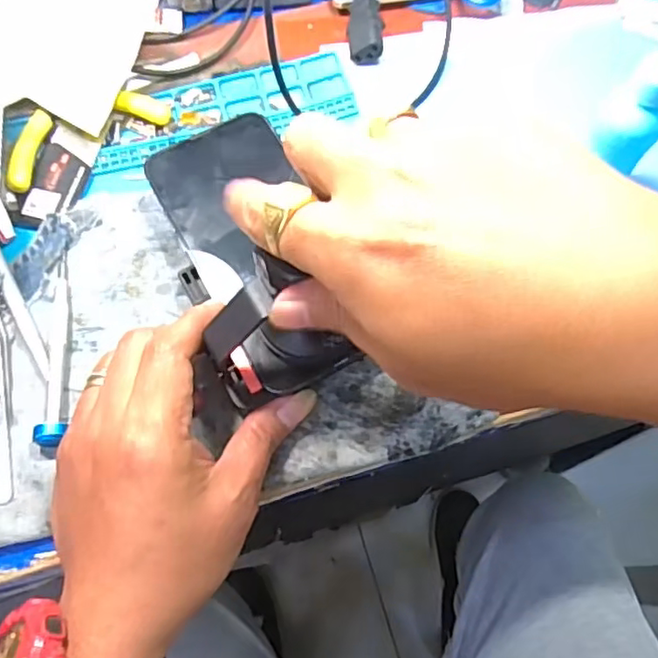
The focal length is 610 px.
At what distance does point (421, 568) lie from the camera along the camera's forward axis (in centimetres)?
104.2

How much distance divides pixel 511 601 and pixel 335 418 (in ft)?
1.022

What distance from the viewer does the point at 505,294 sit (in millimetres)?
157

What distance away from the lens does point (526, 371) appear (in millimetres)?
160

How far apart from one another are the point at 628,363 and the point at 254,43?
14.19 inches

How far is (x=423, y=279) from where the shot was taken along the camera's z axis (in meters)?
0.167

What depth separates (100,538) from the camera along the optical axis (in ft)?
0.827

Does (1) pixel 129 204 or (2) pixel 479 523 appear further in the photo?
(2) pixel 479 523

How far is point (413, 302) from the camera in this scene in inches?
6.67

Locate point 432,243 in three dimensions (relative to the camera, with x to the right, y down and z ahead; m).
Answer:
(0.028, -0.023, 0.166)

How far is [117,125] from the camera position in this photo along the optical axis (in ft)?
1.263

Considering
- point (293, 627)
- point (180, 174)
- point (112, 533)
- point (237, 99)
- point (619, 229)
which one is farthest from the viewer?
point (293, 627)

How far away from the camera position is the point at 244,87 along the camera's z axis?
1.306 feet

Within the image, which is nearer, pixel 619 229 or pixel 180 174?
pixel 619 229

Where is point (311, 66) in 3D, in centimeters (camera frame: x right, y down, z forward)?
(-1.1, -17.2, 40.2)

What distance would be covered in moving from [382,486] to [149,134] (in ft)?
1.047

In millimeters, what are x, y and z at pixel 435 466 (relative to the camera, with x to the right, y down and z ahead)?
(88, 113, 498)

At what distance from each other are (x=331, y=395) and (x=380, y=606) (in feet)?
2.729

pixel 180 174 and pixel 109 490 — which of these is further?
pixel 180 174

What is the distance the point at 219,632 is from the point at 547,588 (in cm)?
28.0

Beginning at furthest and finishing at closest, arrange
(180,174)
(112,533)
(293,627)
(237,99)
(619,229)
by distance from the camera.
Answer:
(293,627) > (237,99) > (180,174) > (112,533) > (619,229)

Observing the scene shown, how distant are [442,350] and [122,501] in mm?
154

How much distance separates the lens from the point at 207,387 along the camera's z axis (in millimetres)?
321
